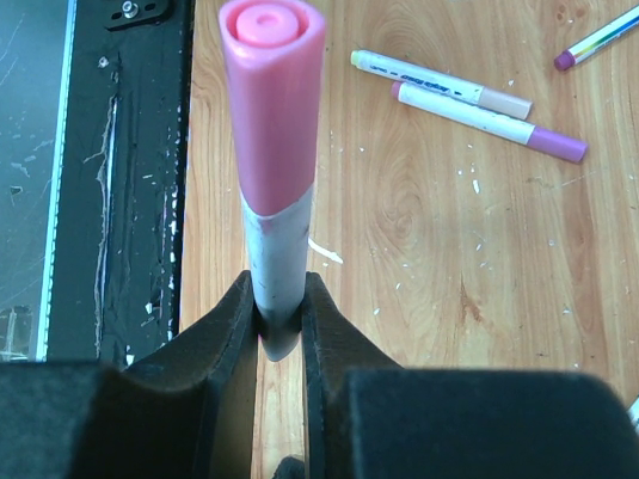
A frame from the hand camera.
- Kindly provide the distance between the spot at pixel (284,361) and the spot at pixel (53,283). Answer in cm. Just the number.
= 21.4
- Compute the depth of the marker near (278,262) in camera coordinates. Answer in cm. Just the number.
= 8.8
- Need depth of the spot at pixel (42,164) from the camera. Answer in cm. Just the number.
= 40.2
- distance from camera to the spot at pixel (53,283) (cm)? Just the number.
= 37.9
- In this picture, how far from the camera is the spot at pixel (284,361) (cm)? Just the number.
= 31.4
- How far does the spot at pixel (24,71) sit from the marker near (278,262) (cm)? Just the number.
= 46.7
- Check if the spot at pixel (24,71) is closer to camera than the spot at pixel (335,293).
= no
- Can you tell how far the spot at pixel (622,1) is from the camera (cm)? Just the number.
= 28.2
